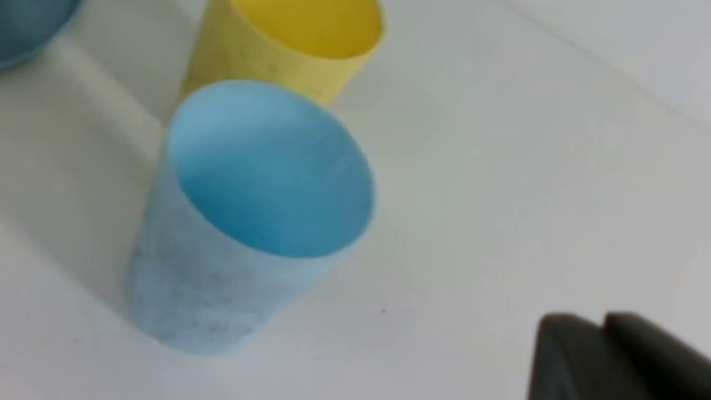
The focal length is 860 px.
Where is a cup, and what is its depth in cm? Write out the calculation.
Position in the image: (261, 197)
Endpoints: (217, 352), (292, 92)
Size in pixels = √((292 - 217)² + (352 - 92)²) = 271 px
Actual size ≈ 10.2 cm
Depth = focal length × actual size / size in pixels = 860 × 10.2 / 271 = 32.4 cm
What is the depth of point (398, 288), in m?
0.39
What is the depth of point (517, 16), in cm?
57.4
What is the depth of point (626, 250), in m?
0.46
